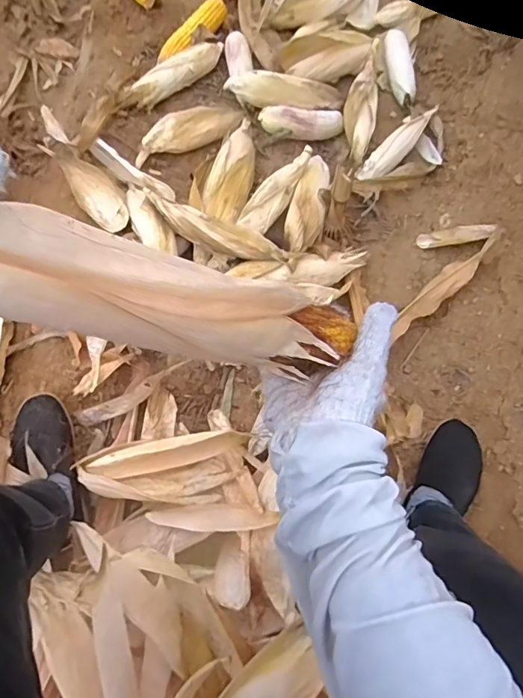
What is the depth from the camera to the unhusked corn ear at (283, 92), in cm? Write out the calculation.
Opposite edges: (223, 88), (338, 90)
Real span across the view ≈ 23.4 cm
Apparent span = √((338 − 223)² + (90 − 88)²) = 115 px
Focal length ≈ 480 px
Depth = focal length × real span ÷ apparent span = 480 × 23.4 ÷ 115 = 97.7 cm
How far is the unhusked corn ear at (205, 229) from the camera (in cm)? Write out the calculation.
Opposite edges: (149, 199), (285, 256)
Real span across the view ≈ 26.8 cm
Apparent span = √((285 − 149)² + (256 − 199)²) = 147 px
Depth = focal length × real span ÷ apparent span = 480 × 26.8 ÷ 147 = 87.5 cm
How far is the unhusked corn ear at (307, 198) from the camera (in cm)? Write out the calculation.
Opposite edges: (317, 155), (298, 252)
Real span across the view ≈ 18.6 cm
Apparent span = √((317 − 298)² + (252 − 155)²) = 99 px
Depth = focal length × real span ÷ apparent span = 480 × 18.6 ÷ 99 = 90.2 cm
